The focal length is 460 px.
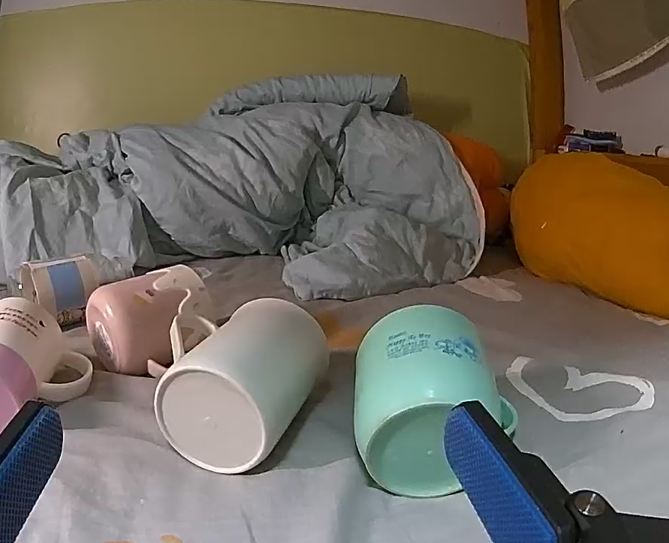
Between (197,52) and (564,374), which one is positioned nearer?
(564,374)

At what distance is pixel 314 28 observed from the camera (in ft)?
3.237

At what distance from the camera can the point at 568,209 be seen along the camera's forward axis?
695 mm

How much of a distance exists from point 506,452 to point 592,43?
3.922ft

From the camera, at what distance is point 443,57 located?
3.588ft

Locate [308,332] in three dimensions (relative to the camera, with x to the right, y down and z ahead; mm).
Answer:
(-17, 42, 315)

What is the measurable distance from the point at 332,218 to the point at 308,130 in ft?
0.531

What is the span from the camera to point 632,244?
58.7 cm

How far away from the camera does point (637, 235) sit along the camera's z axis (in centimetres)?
58.2

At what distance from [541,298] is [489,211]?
0.985 ft

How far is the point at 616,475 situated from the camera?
23.3 cm

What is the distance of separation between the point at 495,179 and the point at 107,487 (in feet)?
3.063

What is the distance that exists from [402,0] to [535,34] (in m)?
0.427

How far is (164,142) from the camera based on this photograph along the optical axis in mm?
677

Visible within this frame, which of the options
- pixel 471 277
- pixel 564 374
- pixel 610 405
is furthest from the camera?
pixel 471 277

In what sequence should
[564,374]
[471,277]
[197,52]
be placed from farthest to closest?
[197,52] → [471,277] → [564,374]

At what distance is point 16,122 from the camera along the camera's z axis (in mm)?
837

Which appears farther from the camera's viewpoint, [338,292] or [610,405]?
[338,292]

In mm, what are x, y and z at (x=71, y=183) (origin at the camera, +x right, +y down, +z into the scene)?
(-392, -136, 607)

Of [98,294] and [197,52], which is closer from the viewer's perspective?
[98,294]

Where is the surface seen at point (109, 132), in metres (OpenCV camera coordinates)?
(-0.383, -0.245, 0.706)

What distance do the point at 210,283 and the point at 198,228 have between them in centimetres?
12.7

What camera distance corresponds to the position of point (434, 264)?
0.690 metres
